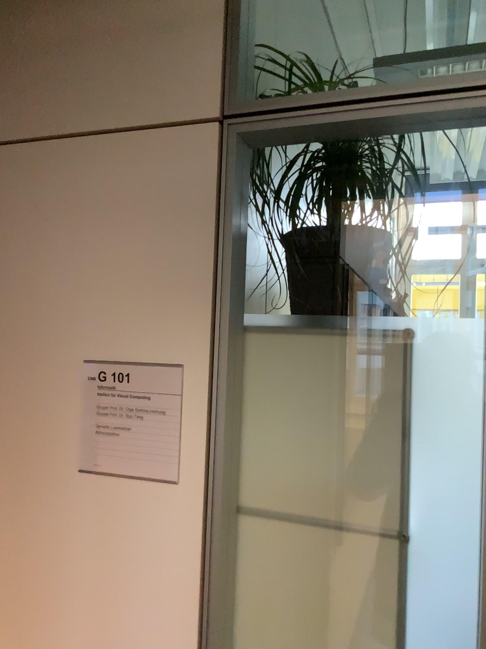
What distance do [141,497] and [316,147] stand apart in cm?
83

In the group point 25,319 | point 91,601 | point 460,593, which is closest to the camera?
point 460,593

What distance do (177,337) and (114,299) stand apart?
0.15 metres

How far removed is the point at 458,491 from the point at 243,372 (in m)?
0.44

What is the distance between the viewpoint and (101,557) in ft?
3.33

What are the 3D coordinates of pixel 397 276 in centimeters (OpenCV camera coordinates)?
(33, -9, 114)

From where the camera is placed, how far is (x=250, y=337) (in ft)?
3.48

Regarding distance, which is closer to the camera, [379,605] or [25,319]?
[379,605]

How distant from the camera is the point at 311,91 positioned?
102 cm

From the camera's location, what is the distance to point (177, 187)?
1.00 metres

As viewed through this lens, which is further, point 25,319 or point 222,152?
point 25,319

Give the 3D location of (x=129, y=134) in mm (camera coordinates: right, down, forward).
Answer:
(-220, -356, 1049)

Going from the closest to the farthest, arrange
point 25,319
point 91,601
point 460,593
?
point 460,593 → point 91,601 → point 25,319

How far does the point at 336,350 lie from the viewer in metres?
1.00

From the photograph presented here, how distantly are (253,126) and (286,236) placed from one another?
326 mm

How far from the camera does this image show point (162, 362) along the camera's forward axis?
3.26 feet

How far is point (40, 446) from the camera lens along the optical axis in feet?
3.55

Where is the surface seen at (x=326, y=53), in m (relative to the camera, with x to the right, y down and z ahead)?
(0.29, -0.90, 1.83)

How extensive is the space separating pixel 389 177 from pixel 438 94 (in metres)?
0.40

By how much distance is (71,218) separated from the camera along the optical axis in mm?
1085

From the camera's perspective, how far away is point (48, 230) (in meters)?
1.11

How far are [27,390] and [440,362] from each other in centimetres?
80
